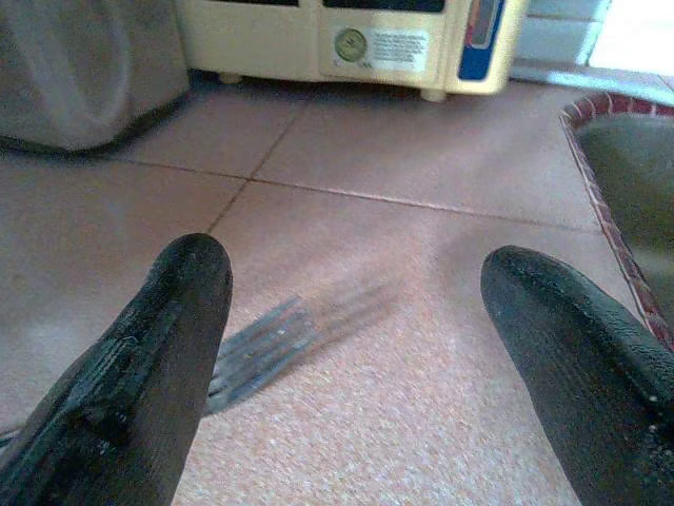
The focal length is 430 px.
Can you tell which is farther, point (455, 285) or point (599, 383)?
point (455, 285)

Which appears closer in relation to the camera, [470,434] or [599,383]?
[599,383]

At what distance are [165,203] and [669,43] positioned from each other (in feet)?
1.419

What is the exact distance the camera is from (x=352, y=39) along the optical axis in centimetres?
25.7

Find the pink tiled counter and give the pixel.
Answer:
(422,190)

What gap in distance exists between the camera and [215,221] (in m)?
0.202

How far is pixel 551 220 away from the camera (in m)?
0.208

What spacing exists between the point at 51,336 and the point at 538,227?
211 millimetres

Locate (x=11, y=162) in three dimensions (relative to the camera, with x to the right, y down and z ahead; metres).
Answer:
(-0.184, -0.050, 0.236)

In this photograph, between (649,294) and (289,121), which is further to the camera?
(289,121)

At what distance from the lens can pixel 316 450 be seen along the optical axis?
0.123 meters

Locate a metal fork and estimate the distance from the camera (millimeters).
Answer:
[257,348], 149 millimeters

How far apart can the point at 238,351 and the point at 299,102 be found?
8.31 inches

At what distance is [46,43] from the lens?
7.53 inches

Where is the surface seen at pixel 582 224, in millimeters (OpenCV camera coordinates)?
(120, -14, 207)

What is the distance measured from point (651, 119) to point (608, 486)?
1.174 ft

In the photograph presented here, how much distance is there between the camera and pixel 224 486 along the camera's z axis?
11.5 centimetres

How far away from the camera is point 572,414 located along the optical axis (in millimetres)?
71

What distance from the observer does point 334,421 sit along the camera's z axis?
0.129m
